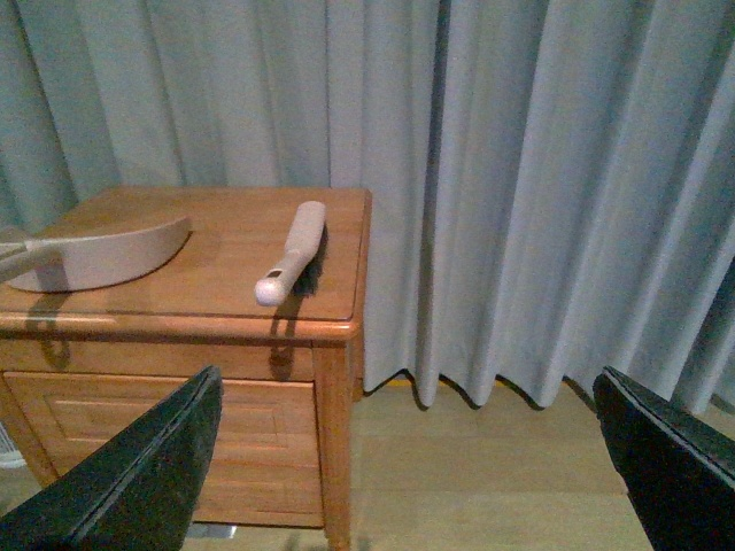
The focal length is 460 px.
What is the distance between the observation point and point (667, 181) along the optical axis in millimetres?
779

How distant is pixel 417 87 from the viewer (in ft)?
2.398

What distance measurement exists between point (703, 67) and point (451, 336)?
0.633 meters

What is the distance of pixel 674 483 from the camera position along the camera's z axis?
79mm

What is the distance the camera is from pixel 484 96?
72.7 cm

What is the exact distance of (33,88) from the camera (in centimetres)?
73.0

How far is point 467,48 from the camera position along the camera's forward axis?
657mm

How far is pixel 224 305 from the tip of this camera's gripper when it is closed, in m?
0.433

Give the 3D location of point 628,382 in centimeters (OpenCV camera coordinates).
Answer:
(5.2, 2.0, 8.9)

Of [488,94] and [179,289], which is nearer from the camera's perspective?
[179,289]

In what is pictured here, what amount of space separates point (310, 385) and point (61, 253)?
0.987ft

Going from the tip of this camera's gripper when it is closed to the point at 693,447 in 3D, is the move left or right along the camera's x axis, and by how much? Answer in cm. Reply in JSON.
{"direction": "right", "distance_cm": 4.6}

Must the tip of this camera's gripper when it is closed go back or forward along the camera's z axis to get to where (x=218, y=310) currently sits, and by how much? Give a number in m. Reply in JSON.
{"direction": "forward", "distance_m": 0.394}

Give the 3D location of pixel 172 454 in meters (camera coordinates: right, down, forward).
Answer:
(-0.034, 0.030, 0.079)

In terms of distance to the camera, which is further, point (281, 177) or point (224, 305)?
point (281, 177)

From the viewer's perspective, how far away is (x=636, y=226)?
0.838 m

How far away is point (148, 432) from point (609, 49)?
0.817 m

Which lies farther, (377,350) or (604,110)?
(377,350)

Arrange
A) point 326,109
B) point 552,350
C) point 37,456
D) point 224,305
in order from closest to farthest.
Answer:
point 224,305
point 37,456
point 326,109
point 552,350

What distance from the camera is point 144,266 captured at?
0.543 m

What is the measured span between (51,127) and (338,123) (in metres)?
0.491

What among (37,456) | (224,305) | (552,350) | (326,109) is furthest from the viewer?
(552,350)

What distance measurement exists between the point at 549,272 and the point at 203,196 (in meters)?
0.664

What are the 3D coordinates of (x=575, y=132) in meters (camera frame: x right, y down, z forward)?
(0.346, -0.245, 0.752)

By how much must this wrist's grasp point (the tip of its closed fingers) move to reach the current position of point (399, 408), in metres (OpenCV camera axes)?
(0.065, 0.268, 0.937)

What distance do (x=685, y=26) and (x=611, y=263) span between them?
0.408m

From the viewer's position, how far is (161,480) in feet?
0.252
